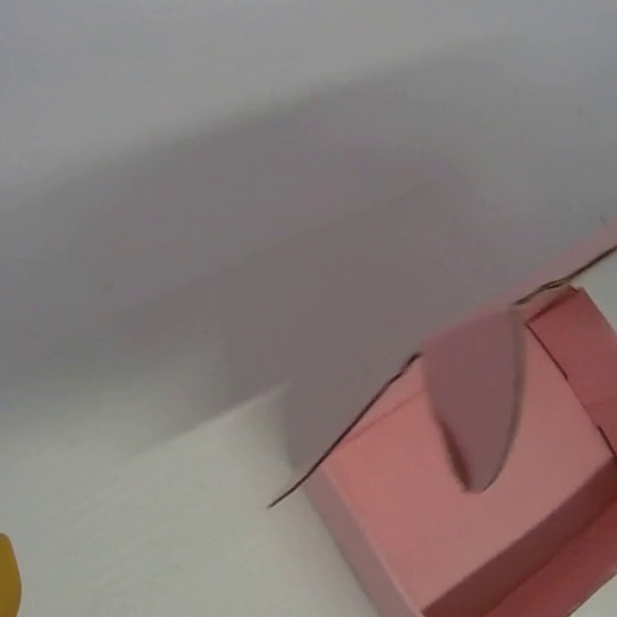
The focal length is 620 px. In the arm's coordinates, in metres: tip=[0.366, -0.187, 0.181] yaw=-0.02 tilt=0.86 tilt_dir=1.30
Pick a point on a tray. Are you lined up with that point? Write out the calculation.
Tray: at (509, 540)
Going straight down, the gripper lands at: (212, 570)
Offset right in the picture ~ 0.133 m
Offset up in the picture ~ 0.013 m
Picture right, in the arm's axes = (cos(yaw), sin(yaw)) = (cos(-0.02), sin(-0.02)) = (1.000, -0.020)
Picture up, in the arm's axes = (-sin(yaw), cos(yaw)) = (0.020, 1.000)
Move = offset right * picture right + offset up * picture up = 0.133 * (1.000, -0.020) + 0.013 * (0.020, 1.000) = (0.133, 0.010) m
New position = tip + move = (0.366, -0.187) + (0.133, 0.010) = (0.499, -0.177) m
Length of the move = sqrt(0.133**2 + 0.010**2) = 0.133 m
Lined up (within 0.02 m)? 0.133 >= 0.02, so no
